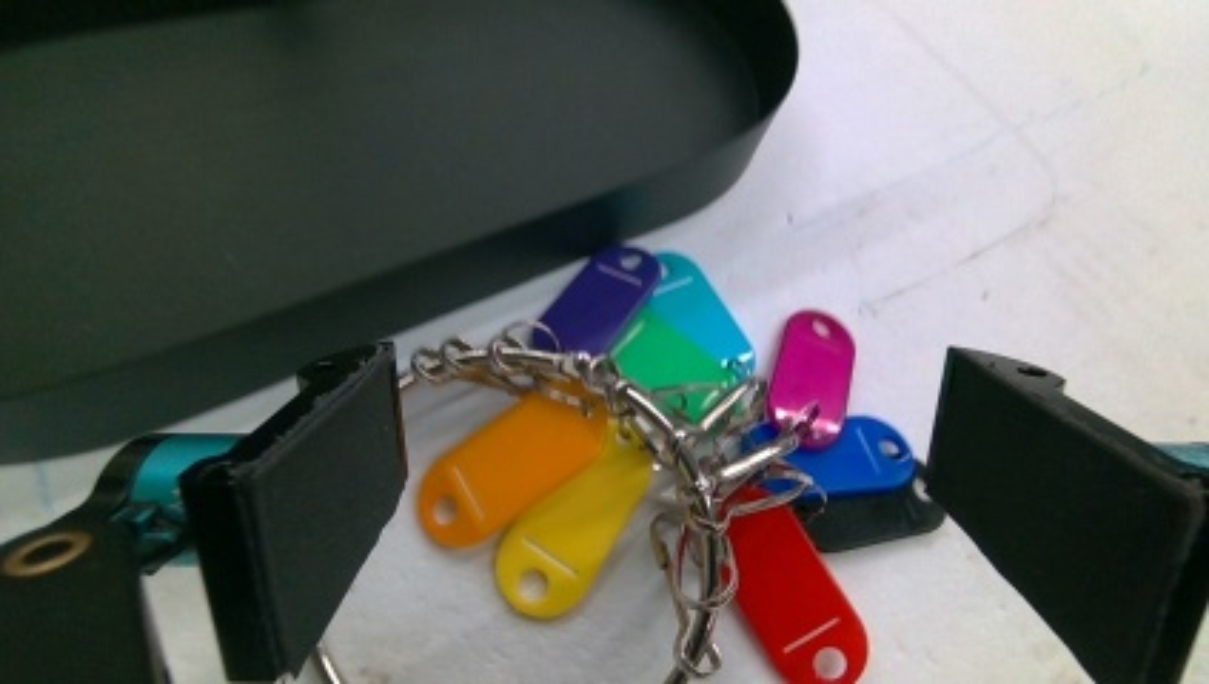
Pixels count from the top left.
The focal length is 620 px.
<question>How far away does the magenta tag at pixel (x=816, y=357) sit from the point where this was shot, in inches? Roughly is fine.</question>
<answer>~7 inches.</answer>
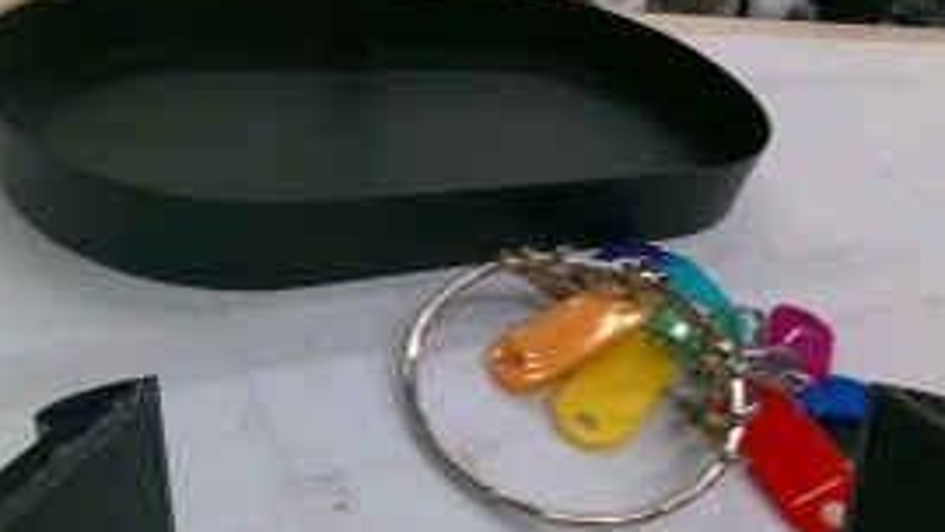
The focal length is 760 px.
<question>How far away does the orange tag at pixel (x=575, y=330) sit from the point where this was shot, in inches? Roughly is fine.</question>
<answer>~9 inches.</answer>
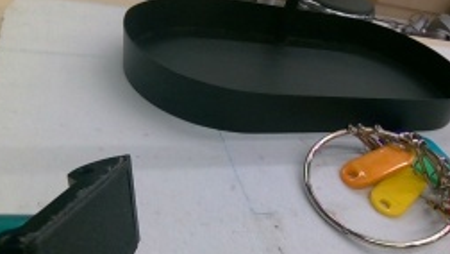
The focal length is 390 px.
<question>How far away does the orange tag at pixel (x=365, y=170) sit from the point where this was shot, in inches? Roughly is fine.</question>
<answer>~9 inches.</answer>
